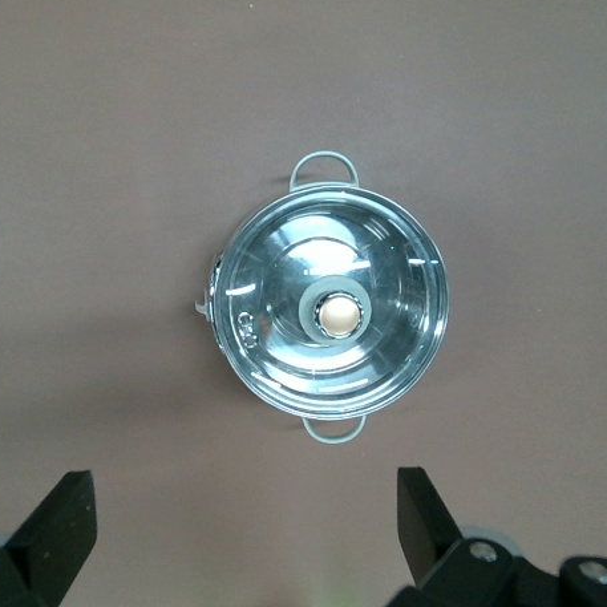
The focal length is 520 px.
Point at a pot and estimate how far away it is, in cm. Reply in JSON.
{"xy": [326, 304], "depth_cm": 47.3}
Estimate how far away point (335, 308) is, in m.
0.473
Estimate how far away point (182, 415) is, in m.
0.669
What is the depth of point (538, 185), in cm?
64.5
